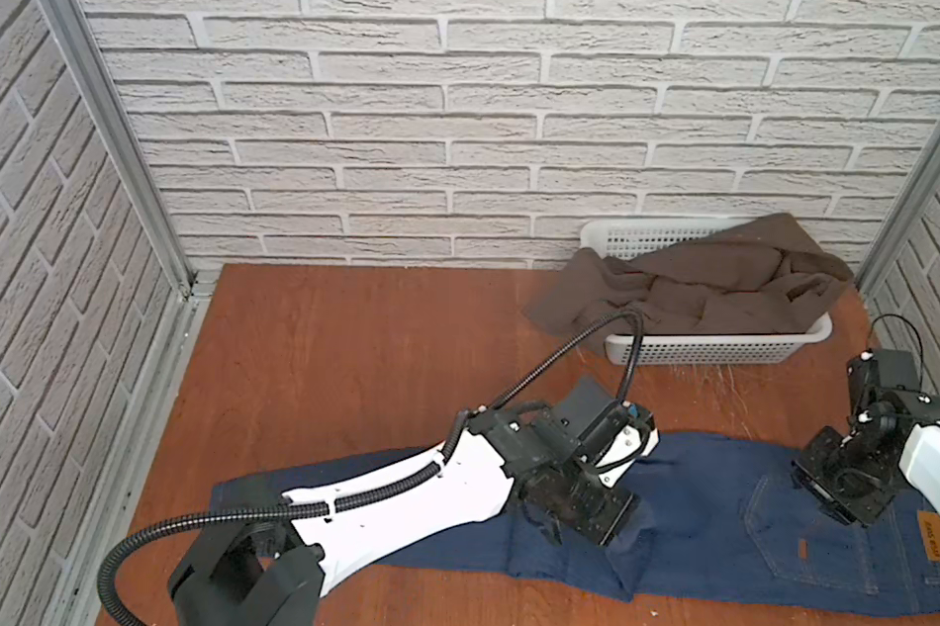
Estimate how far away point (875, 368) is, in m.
0.725
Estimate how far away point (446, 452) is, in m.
0.559
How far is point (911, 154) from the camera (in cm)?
110.0
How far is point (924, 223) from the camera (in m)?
1.146
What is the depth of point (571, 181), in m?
1.141
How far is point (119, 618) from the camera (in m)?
0.473
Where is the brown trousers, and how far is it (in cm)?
(764, 274), 115.0 cm
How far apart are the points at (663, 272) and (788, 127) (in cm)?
28.3
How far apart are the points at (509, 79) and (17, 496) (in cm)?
81.8
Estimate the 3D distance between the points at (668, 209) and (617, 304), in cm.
21.1
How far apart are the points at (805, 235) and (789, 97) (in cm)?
23.5
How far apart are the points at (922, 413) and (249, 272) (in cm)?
104.1
